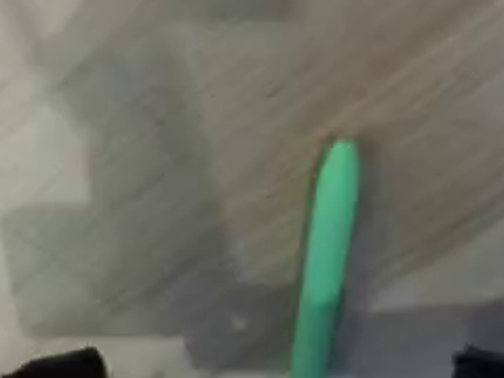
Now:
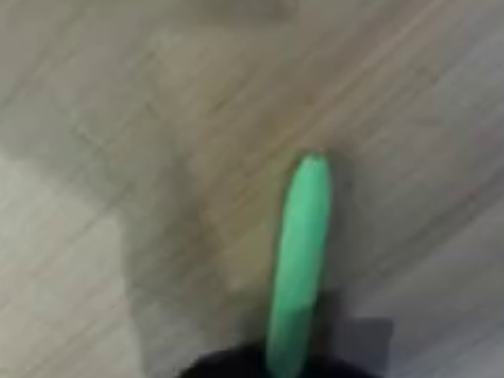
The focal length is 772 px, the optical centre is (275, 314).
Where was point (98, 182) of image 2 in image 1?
[154, 151]
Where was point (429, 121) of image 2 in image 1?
[467, 123]
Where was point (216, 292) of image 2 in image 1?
[250, 268]
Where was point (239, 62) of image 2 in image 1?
[299, 51]
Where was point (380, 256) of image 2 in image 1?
[408, 248]
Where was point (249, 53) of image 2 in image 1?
[309, 44]
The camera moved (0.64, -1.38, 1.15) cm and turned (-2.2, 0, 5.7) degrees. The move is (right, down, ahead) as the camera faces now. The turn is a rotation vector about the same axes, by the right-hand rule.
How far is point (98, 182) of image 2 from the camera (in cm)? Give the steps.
Match in image 1: (154, 151)
Lens distortion: small
Without the rotation = (154, 151) rotated by (2.2, 0, -5.7) degrees = (136, 133)
Shift in y = 133 - 182 = -49 px
Pixels from centre = 133 - 314 = -181 px
Depth = (focal length * move down - pixels from centre * move ahead) / shift = (772 * (-1.38) - (-181) * 1.15) / (-49) = (-1065.36 - (-208.15)) / (-49) = -857.21 / (-49) = 17.5 cm
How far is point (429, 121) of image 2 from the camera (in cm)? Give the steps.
Match in image 1: (467, 123)
Lens distortion: small
Without the rotation = (467, 123) rotated by (2.2, 0, -5.7) degrees = (447, 73)
Shift in y = 73 - 121 = -48 px
Pixels from centre = 73 - 314 = -241 px
Depth = (focal length * move down - pixels from centre * move ahead) / shift = (772 * (-1.38) - (-241) * 1.15) / (-48) = (-1065.36 - (-277.15)) / (-48) = -788.21 / (-48) = 16.4 cm
